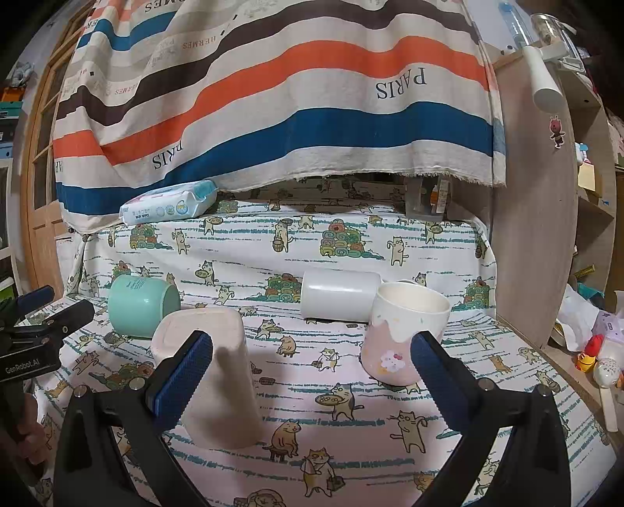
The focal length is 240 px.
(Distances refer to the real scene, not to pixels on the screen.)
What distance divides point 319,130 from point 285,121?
0.08 m

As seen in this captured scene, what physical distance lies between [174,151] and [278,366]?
1.645 ft

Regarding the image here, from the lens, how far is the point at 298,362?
0.27m

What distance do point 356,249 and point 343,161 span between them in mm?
147

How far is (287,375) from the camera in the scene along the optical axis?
24.3cm

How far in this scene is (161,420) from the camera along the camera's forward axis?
5.2cm

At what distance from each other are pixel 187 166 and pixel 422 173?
18.45 inches

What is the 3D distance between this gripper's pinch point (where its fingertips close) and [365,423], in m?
0.12

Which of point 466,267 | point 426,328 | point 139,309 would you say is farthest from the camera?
point 466,267

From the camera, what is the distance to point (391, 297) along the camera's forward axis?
0.844 ft

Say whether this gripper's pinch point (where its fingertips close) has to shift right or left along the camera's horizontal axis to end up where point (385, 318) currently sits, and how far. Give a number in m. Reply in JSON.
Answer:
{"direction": "right", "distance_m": 0.067}

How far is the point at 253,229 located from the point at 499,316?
1.576ft

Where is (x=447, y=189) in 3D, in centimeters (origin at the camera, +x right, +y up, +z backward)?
(24.5, 13.4, -36.8)

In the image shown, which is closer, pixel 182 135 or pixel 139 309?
pixel 139 309

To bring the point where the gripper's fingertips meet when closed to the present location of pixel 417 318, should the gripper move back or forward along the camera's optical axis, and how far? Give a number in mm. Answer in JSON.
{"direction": "forward", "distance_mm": 62}

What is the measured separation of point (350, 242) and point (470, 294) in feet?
0.92

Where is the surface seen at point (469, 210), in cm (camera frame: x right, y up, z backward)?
(33.7, 11.3, -42.6)

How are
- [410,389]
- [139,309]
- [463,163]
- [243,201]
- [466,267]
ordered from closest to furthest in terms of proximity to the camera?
[410,389], [139,309], [463,163], [466,267], [243,201]

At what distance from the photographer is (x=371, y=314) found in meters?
0.24

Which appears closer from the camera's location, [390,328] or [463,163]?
[390,328]

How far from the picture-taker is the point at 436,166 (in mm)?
297

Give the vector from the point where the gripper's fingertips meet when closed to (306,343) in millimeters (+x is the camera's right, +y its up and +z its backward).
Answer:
(-8, -69, -178)

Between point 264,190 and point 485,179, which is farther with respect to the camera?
point 264,190

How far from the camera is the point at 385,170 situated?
39.2cm

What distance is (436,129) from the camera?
0.924 feet

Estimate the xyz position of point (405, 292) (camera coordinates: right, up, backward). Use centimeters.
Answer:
(10.7, -3.3, -26.1)

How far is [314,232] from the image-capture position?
39.5cm
